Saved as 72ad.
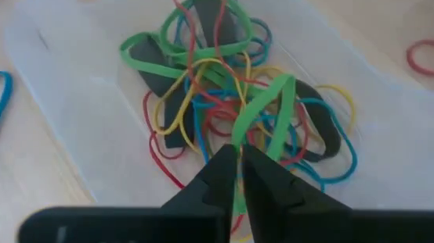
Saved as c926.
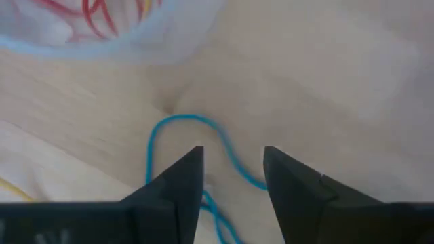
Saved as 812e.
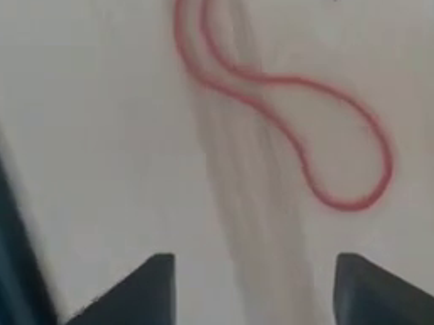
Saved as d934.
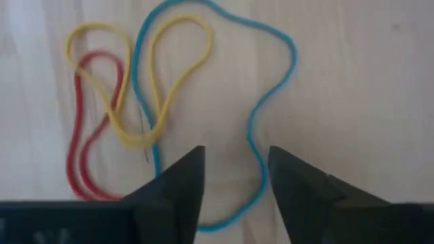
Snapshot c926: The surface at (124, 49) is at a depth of 0.113 m.
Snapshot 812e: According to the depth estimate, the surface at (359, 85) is 0.175 m from the camera.
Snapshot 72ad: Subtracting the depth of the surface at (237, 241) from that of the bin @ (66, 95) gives 0.044 m.
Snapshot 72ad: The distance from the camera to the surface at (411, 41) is 0.168 m.
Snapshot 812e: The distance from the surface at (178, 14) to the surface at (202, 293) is 0.098 m.
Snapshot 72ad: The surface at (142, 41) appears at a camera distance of 0.188 m.
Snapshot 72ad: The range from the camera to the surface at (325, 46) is 0.178 m.
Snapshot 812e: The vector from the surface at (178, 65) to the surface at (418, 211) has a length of 0.093 m.
